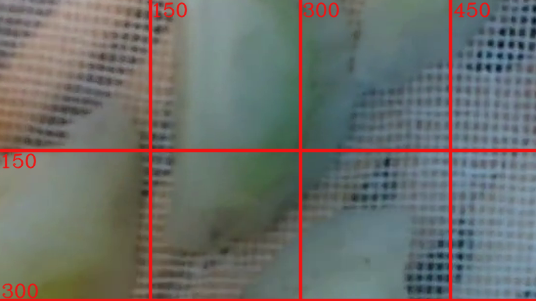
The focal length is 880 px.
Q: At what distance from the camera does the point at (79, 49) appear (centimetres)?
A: 12.3 cm
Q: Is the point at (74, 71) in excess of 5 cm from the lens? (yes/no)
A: Yes
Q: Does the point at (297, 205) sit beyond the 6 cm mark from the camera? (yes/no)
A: Yes
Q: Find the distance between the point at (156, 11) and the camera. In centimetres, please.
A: 12.2 cm
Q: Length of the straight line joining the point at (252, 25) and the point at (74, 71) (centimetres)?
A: 2.7 cm
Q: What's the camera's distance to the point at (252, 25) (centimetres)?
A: 11.2 cm
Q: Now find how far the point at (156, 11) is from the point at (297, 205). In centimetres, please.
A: 3.2 cm
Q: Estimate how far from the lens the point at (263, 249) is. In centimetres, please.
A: 12.0 cm
